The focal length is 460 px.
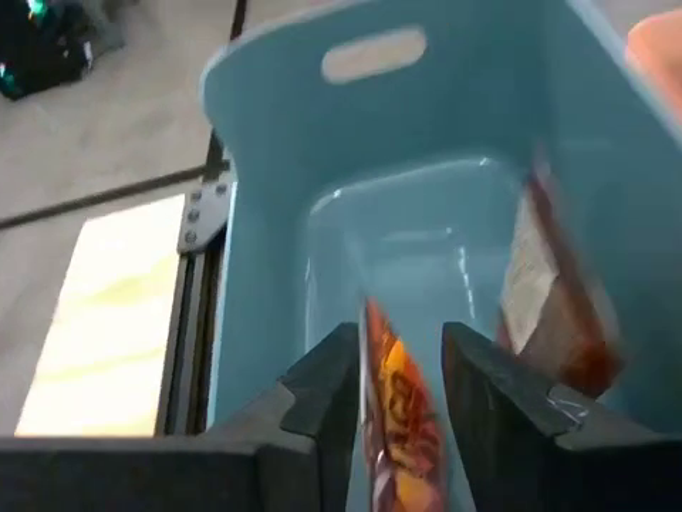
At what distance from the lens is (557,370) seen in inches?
4.80

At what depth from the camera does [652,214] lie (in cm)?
16.1

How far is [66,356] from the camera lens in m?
0.323

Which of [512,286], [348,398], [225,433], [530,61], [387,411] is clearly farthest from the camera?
[530,61]

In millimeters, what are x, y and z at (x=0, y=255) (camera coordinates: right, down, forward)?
(-1343, -3, 1857)

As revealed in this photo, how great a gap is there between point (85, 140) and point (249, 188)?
2325mm

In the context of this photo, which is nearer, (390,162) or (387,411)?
(387,411)

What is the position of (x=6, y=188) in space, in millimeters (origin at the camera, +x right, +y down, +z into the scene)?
(-1526, -308, 2148)

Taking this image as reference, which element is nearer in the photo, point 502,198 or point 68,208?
point 502,198

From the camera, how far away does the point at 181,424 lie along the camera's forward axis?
251 mm

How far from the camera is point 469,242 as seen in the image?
10.72 inches

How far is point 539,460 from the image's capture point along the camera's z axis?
0.194 feet

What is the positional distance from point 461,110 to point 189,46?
2.580m

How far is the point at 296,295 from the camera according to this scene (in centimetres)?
27.9

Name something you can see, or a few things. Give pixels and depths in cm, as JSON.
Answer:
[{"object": "orange-brown foil packet", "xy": [395, 413], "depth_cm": 12.6}]

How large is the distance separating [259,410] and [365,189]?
0.260 meters

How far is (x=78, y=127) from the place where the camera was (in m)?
2.307

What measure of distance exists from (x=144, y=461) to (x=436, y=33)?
26.6 cm
